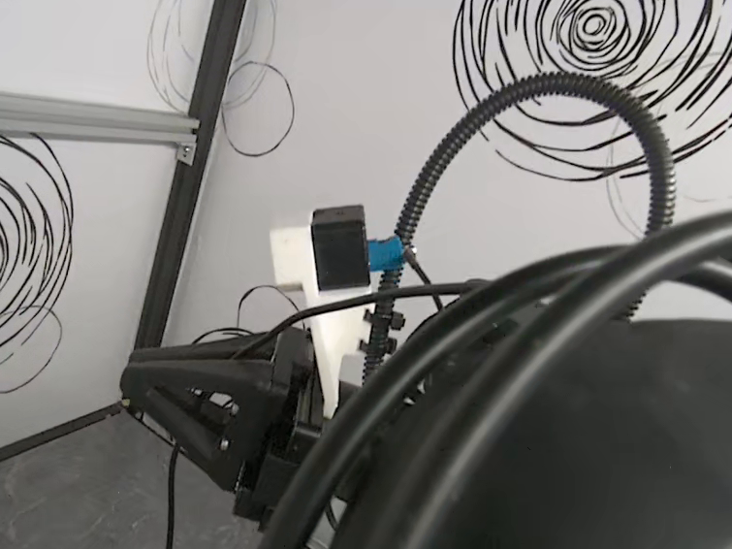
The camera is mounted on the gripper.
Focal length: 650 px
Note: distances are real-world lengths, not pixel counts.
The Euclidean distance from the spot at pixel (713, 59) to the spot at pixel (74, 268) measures 0.757 m.
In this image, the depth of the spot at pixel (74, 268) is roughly 0.833 m.
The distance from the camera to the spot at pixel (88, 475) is 0.816 m.
